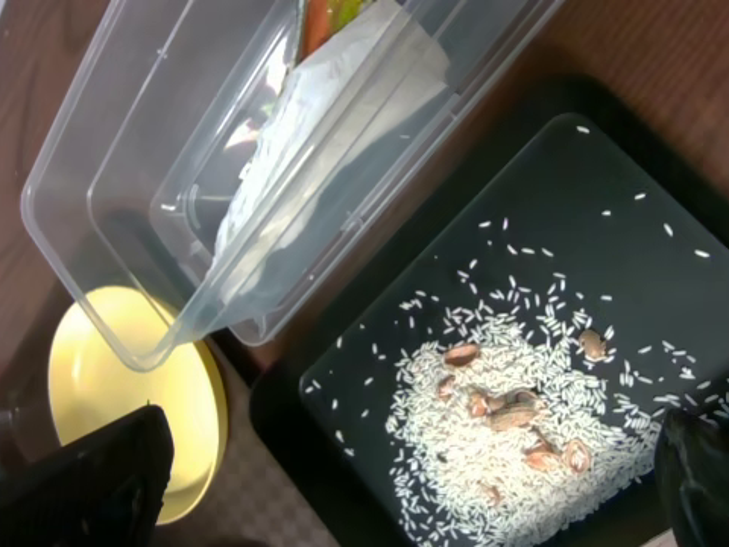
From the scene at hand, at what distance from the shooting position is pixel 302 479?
32.8 centimetres

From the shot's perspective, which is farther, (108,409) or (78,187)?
(108,409)

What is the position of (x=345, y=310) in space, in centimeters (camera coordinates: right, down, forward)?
(-1.1, 2.4, 31.5)

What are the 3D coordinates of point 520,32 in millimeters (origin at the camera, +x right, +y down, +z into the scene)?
(81, -125, 247)

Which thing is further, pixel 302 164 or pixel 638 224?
pixel 302 164

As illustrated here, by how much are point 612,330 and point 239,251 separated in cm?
20.3

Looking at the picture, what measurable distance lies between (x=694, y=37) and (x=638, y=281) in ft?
0.38

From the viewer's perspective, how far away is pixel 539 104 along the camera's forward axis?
0.810ft

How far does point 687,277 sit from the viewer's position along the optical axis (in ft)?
0.73

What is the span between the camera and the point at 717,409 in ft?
0.73

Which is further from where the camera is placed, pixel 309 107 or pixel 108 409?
pixel 108 409

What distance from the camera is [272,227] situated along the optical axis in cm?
30.1

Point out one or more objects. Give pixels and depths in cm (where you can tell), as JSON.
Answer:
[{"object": "yellow plate", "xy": [158, 397]}, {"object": "white napkin", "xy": [313, 145], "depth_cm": 26.3}, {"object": "clear tub", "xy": [125, 215]}]

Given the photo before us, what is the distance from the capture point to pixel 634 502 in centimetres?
24.2

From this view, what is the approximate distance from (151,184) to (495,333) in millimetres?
248

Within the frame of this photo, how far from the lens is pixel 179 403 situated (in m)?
0.39

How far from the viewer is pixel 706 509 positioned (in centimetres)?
7.9

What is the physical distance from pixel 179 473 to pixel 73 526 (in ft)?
1.20
